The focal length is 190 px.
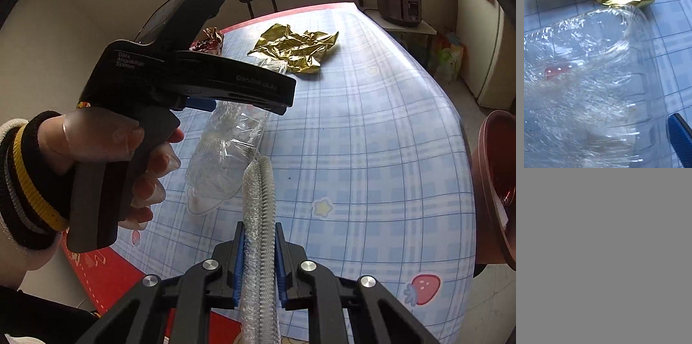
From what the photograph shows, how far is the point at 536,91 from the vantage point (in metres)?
0.131

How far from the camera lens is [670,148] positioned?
5.53 inches

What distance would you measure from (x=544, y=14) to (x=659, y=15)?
9.9 centimetres

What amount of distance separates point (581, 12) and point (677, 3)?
0.090 metres

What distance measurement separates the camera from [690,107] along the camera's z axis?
147mm

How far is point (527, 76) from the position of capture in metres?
0.132

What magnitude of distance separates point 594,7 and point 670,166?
0.145m

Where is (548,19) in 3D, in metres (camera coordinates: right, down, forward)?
(-0.049, -0.053, 0.144)

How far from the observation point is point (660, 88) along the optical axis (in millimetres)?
147

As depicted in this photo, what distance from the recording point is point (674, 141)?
105 millimetres

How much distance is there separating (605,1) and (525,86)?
9.3cm

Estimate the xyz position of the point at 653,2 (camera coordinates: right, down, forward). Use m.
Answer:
(0.039, -0.067, 0.147)

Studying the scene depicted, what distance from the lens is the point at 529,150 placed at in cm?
12.7

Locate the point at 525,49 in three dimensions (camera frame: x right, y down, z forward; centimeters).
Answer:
(-6.4, -2.6, 13.6)

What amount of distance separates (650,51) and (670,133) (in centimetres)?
6.8

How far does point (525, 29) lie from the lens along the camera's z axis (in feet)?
0.464

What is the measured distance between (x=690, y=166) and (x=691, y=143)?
1.2 centimetres

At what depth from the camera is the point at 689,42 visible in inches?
6.06
